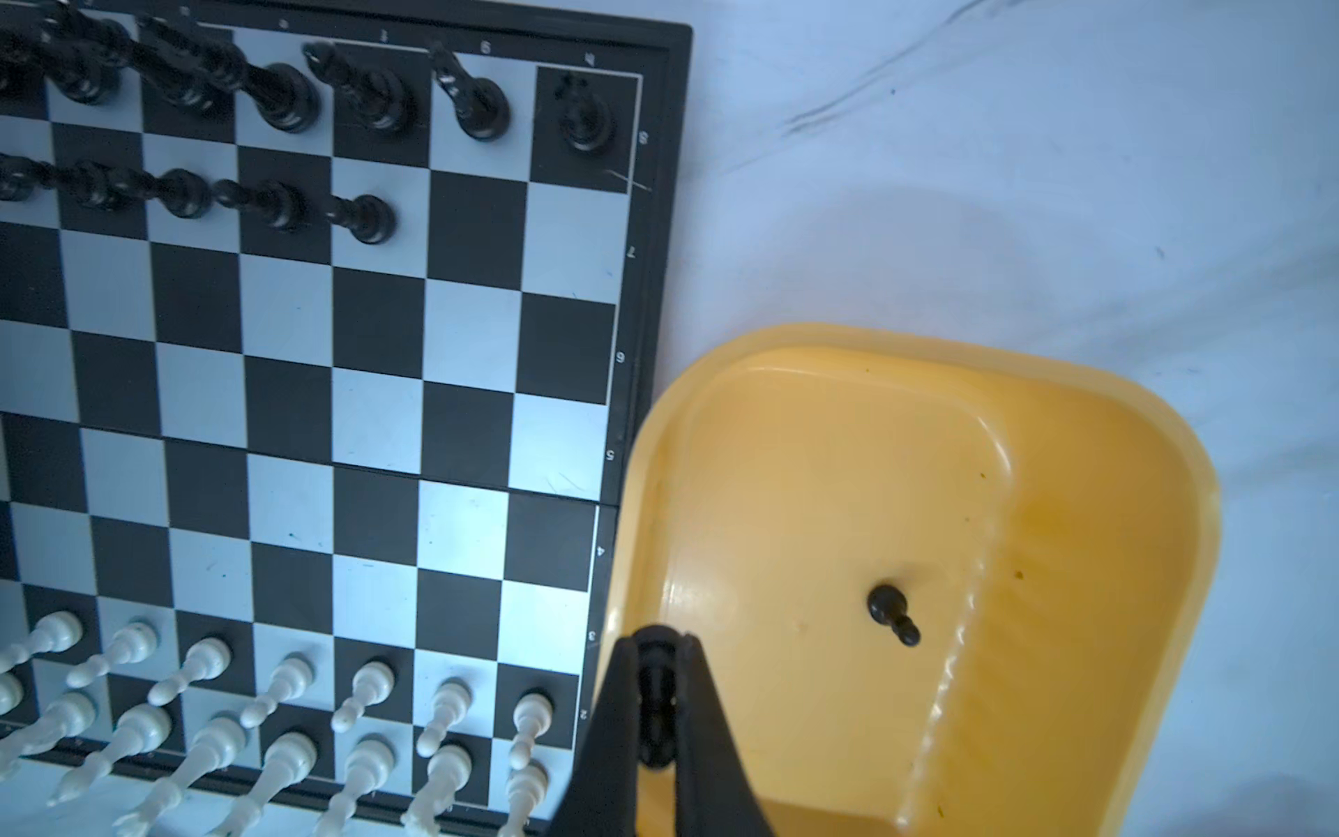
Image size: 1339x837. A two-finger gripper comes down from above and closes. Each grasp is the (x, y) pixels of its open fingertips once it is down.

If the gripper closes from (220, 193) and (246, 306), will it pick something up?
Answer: No

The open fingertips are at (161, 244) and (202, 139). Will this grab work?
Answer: Yes

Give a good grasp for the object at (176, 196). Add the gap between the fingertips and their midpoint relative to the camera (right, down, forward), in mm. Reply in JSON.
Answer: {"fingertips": [[159, 252], [204, 130]], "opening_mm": 45, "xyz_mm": [-168, -67, 166]}

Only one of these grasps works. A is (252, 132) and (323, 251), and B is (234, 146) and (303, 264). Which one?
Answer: B

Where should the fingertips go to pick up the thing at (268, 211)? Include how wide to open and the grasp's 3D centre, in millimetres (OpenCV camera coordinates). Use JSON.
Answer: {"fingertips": [[250, 154], [295, 251]], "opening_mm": 33, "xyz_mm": [-134, -63, 165]}

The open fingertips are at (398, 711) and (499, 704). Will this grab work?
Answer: Yes

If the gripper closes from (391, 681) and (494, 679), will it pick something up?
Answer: No

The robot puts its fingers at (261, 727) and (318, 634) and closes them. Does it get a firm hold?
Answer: Yes

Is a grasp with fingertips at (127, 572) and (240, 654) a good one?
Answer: No

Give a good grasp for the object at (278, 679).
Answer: [[251, 684], [324, 678]]

